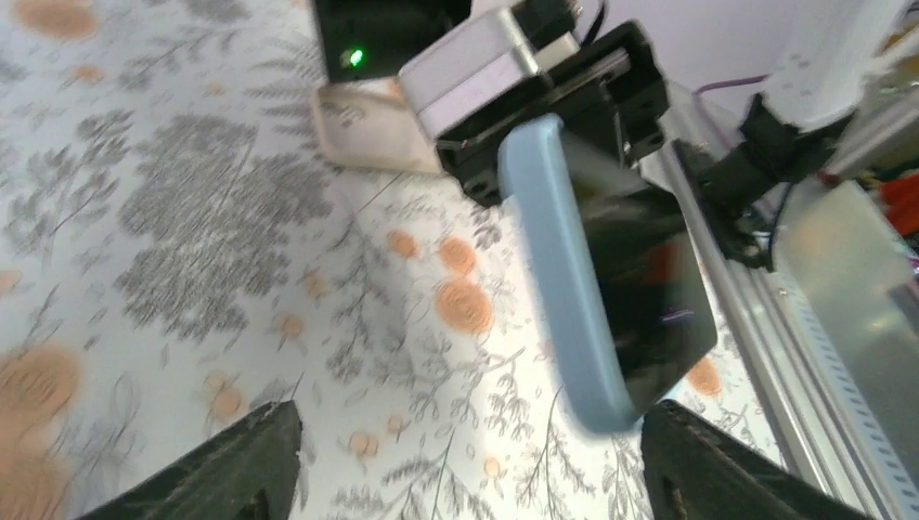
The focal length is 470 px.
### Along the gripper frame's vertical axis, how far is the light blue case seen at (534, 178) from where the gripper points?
4.5 centimetres up

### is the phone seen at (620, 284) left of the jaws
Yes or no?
no

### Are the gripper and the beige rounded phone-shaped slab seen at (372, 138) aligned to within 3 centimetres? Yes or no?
no

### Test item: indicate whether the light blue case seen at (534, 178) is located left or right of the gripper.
right

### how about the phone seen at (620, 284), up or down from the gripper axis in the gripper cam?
up

